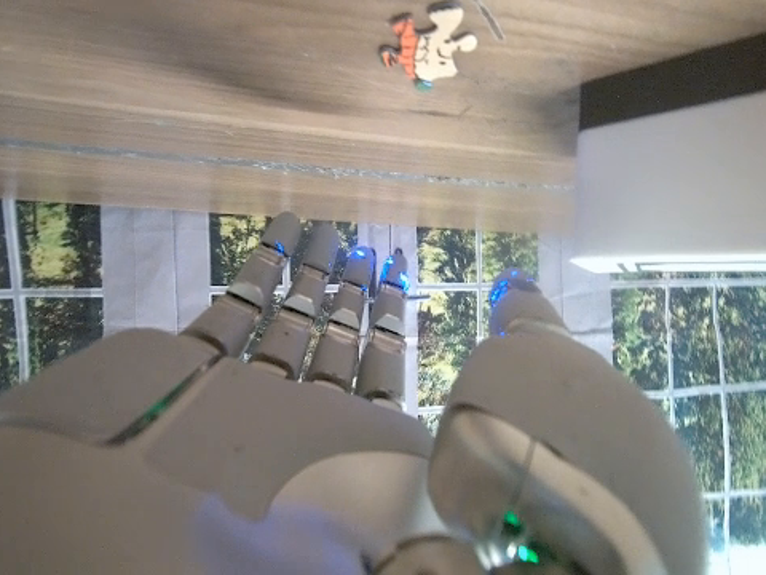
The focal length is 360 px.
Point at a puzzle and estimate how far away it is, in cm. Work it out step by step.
Location: (428, 47)
Edges: (386, 65), (455, 31)
Size in the image = sqrt((455 - 386)^2 + (65 - 31)^2) = 77 px
Physical size: about 3.4 cm
Depth = focal length * physical size / size in the image = 360 * 3.4 / 77 = 15.9 cm
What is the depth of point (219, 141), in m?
0.268
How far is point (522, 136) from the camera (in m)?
0.242
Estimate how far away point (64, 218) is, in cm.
52.3
